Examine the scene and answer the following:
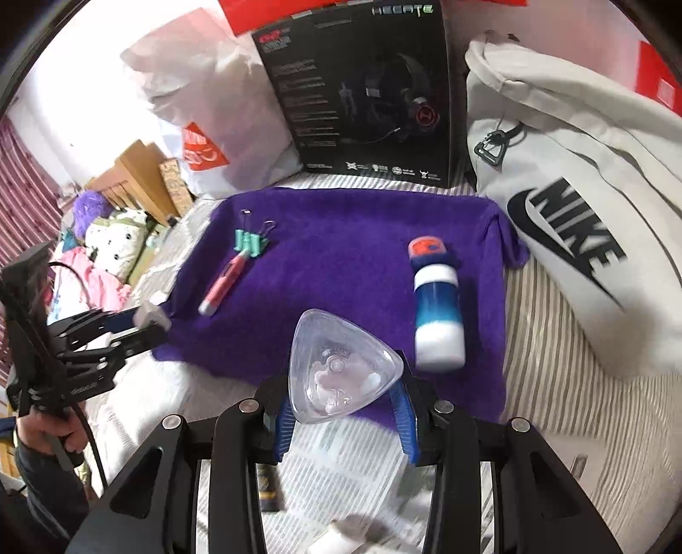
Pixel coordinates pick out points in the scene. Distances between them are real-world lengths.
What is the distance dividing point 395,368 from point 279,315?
0.532ft

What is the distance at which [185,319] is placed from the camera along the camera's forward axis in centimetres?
25.4

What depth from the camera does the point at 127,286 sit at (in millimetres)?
691

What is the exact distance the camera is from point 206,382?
0.222 m

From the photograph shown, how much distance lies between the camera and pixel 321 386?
0.334 ft

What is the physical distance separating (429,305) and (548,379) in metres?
0.125

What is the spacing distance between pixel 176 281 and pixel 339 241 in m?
0.194

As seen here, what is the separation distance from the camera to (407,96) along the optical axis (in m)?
0.203

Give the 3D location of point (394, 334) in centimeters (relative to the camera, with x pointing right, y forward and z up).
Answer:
(3.9, 20.6, -3.5)

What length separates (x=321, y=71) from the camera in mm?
206

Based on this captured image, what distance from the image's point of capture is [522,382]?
0.537ft

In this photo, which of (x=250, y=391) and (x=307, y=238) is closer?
(x=250, y=391)

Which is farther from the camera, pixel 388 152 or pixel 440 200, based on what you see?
pixel 388 152

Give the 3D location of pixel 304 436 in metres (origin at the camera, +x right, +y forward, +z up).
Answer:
(-0.033, 0.182, -0.115)

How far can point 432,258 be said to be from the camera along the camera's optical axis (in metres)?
0.211

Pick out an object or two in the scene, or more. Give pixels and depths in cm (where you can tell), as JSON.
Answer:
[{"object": "blue-and-white tube", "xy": [437, 311], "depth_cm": 17.3}, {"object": "dark tube", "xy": [269, 486], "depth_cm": 15.7}, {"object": "clear plastic candy bottle", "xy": [341, 375]}]

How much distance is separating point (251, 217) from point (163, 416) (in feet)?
0.865

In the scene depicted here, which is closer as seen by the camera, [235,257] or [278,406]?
[278,406]
